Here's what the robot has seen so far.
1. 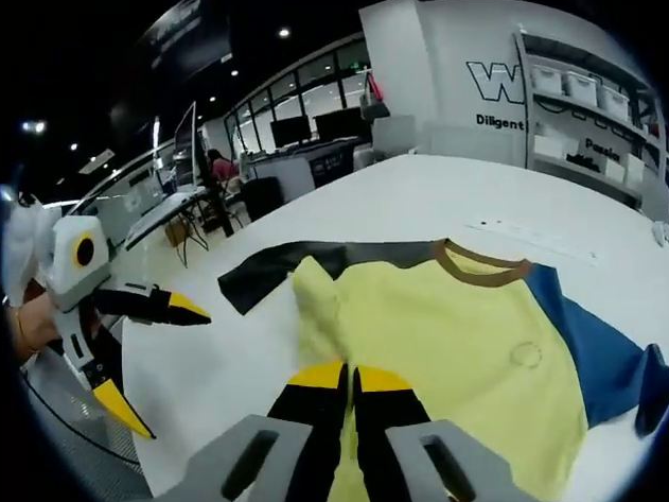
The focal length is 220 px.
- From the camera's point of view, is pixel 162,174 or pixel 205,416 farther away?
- Looks like pixel 162,174.
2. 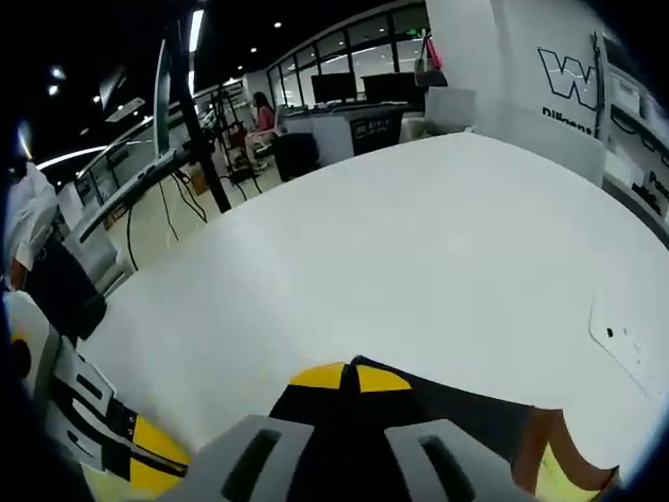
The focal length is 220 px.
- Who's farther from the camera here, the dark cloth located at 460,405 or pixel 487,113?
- Pixel 487,113 sits farther back.
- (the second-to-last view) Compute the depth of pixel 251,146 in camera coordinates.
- The camera is 18 ft from pixel 251,146.
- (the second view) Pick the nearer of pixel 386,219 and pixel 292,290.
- Pretty sure it's pixel 292,290.
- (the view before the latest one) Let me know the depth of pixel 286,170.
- Around 7 ft.
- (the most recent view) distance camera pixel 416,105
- 6 ft, roughly.
